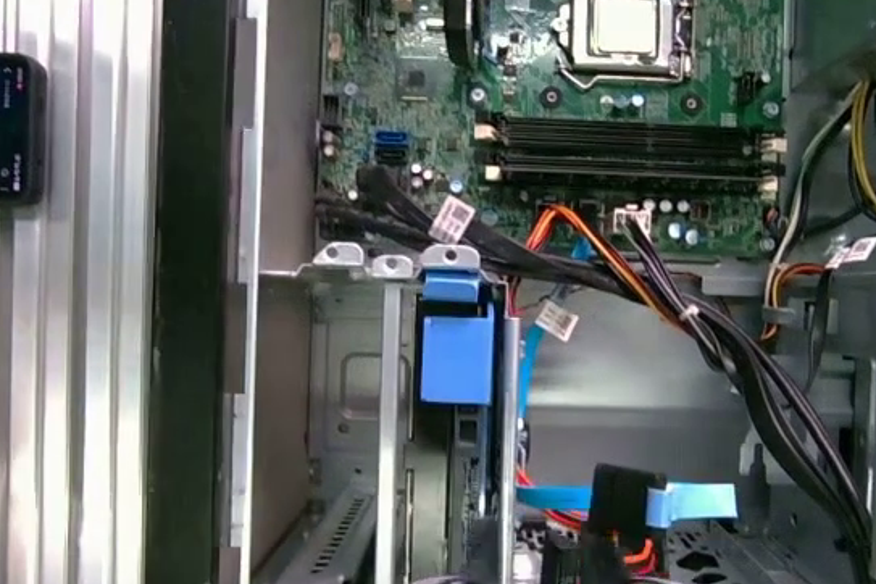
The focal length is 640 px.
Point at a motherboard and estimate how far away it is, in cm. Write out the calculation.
Position in the image: (526, 55)
Opposite edges: (323, 80), (783, 80)
Size in the image = 783 - 323 = 460 px
Actual size ≈ 24.6 cm
Distance = focal length × actual size / size in the image = 640 × 24.6 / 460 = 34.2 cm
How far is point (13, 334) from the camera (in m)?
0.346
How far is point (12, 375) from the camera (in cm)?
34.6
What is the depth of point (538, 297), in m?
0.297
